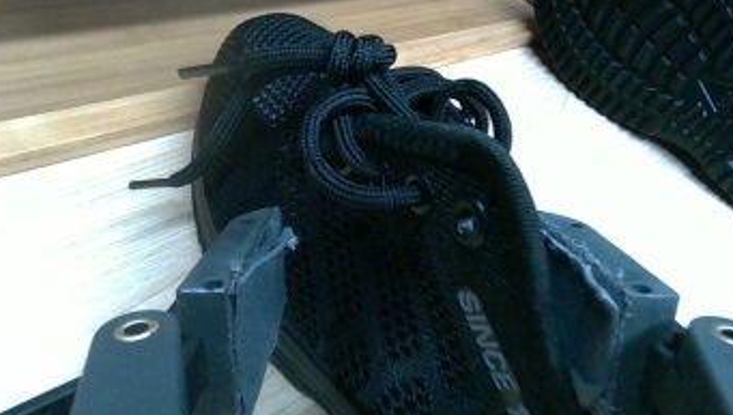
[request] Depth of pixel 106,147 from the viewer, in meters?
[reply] Around 0.200m.
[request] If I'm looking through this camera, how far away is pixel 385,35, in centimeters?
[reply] Roughly 31.2cm.
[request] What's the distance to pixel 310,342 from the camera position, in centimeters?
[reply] 13.5cm.
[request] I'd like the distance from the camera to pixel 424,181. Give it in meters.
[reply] Depth: 0.095m.
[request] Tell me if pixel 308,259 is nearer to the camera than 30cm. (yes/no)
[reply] Yes
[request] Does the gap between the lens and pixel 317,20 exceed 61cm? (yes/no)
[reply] No
